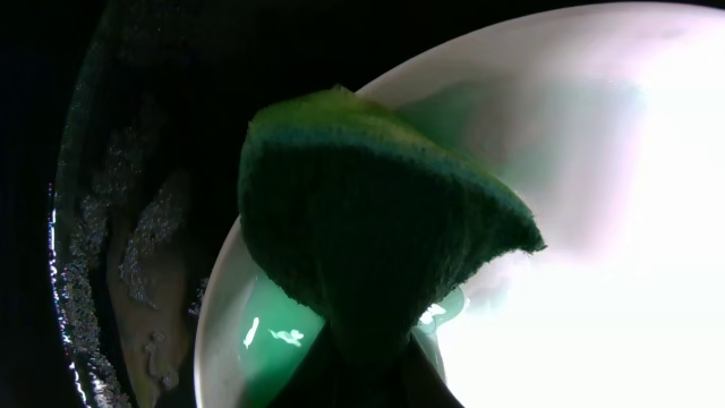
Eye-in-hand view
- Please estimate how far the plate near (600, 228) lies from the sponge near (374, 215). Answer in cm.
= 7.0
- Does the sponge near (374, 215) or the plate near (600, 228) sit farther from the camera?
= plate
- Which has the larger depth value, pixel (231, 334) or pixel (329, 145)?
= pixel (231, 334)
- At what distance from the camera does pixel (486, 48) appear? Answer in cm.
= 8.2
- Estimate depth: pixel (527, 193). Answer in cm.
= 9.7
- dist pixel (120, 126) to pixel (231, 334)? Answer in cm.
= 6.0
- How far back from the lens is pixel (137, 147)? Answer in cm.
= 9.0
